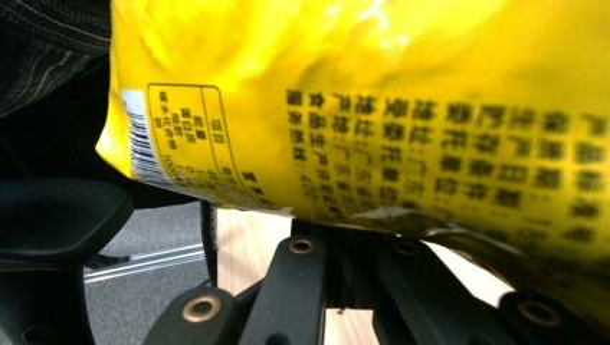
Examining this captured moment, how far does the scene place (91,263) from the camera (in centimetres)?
115.3

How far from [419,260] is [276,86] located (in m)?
0.05

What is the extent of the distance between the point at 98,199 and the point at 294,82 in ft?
0.88

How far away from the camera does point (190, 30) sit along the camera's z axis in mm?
69

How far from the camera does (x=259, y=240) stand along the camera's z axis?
0.881 ft

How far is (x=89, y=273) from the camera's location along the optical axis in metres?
1.12

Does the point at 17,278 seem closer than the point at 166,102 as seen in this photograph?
No

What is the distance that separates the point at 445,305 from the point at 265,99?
5.1 cm

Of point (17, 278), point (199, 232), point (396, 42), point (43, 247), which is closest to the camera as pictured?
point (396, 42)

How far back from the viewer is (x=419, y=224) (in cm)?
7.2

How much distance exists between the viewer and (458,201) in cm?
6.1

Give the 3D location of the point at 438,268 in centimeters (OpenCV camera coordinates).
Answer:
(2.8, 2.0, 6.6)

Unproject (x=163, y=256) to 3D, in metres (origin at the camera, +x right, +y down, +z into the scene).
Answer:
(-0.527, 0.315, 1.163)

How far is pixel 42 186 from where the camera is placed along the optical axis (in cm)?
27.4

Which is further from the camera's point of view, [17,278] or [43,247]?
[17,278]

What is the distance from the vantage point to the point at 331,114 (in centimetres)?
6.1

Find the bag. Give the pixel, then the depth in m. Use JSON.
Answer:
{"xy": [403, 108], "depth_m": 0.056}
